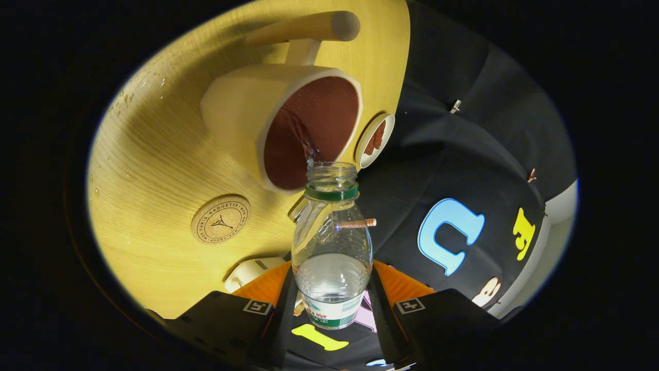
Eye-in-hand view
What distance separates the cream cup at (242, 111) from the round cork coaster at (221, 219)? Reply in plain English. About 207 mm apart.
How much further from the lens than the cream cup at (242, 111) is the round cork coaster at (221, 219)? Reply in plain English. 145 mm more distance.
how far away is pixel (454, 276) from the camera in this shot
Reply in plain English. Close to 482 mm.
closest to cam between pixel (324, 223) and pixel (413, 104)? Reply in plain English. Closer: pixel (324, 223)
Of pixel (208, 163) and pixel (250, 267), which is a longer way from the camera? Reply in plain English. Pixel (250, 267) is deeper.
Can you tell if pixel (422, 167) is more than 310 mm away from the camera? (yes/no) Yes.
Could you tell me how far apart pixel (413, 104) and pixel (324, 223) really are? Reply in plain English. Best guess: 953 mm.
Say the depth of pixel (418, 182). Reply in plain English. Somewhere near 632 mm.
